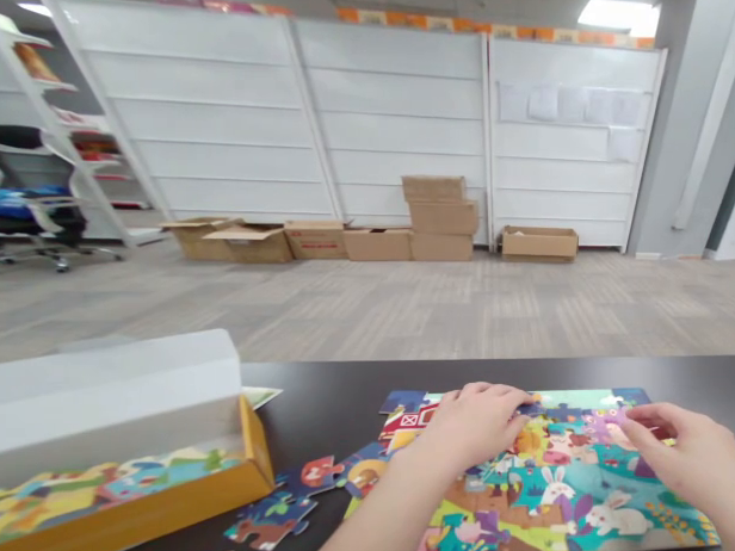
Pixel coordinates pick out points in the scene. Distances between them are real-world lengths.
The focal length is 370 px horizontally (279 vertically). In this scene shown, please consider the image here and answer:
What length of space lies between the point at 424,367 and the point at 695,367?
3.536 ft

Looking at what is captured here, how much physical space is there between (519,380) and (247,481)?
134.1cm

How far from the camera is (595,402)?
1.169ft

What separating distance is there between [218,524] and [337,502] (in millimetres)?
86

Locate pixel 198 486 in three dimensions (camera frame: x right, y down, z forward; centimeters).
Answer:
(-12.1, 21.1, 33.3)

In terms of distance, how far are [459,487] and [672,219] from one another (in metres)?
3.067

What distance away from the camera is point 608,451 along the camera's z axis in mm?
281

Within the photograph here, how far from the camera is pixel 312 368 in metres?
1.690

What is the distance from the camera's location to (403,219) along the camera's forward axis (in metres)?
2.953

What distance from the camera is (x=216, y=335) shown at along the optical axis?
58.4 cm

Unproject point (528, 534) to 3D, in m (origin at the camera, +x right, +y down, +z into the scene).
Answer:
(0.106, 0.262, 0.230)

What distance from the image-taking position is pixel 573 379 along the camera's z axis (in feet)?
4.345

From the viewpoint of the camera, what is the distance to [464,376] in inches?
57.88

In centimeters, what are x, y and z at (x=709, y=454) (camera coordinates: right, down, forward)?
(21.5, 15.7, 16.5)

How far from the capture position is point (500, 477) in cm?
29.3

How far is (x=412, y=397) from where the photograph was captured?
451 millimetres
